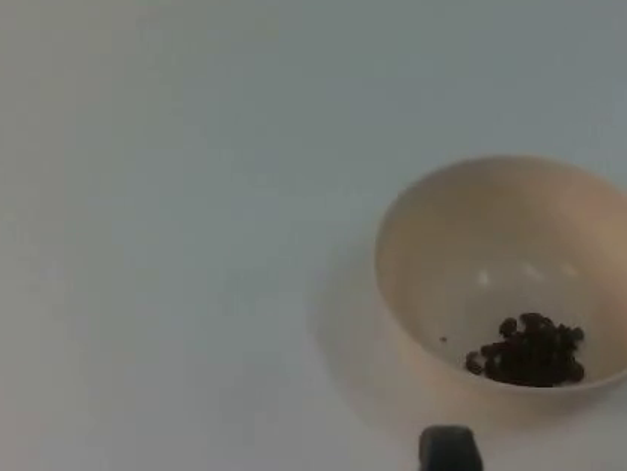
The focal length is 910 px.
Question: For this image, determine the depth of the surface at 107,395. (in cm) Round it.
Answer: 47 centimeters from the camera.

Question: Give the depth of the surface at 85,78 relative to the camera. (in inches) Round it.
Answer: Looks like 25 inches.

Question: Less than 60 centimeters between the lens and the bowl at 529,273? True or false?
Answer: True

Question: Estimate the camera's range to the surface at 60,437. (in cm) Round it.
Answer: Close to 45 centimeters.

